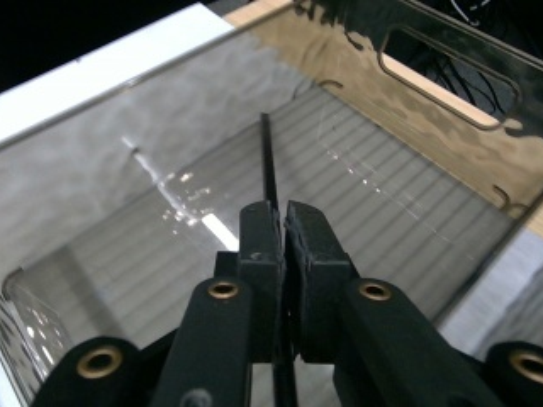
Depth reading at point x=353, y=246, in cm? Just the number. 20.8
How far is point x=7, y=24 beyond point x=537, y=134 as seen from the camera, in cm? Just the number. 12.3
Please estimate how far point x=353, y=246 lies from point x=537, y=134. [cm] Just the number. 10.8
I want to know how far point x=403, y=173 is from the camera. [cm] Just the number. 23.7
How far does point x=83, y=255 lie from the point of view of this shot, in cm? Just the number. 19.4
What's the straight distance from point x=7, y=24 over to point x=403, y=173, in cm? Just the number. 37.0
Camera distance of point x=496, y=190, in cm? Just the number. 22.9
